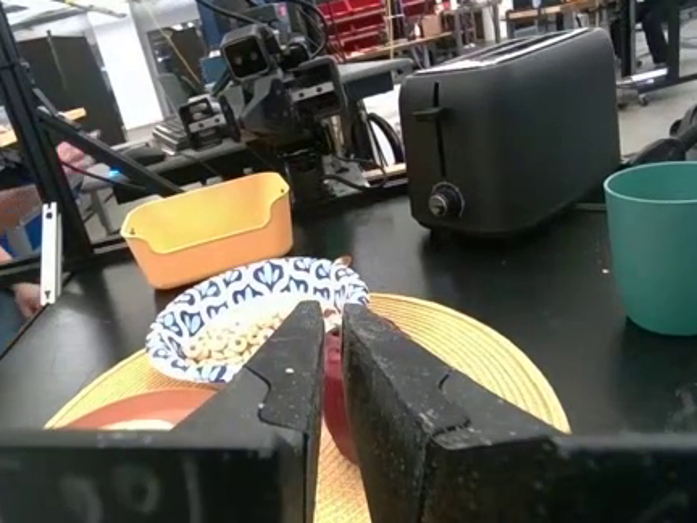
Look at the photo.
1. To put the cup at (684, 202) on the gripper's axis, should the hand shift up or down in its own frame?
down
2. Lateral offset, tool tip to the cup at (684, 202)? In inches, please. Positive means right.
8.8
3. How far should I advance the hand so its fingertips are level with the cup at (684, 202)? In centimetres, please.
19.6
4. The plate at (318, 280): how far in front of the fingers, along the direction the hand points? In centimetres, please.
33.9
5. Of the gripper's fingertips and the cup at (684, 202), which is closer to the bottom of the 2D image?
the gripper's fingertips
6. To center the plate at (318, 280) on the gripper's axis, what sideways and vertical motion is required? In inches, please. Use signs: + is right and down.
[0.7, 6.0]
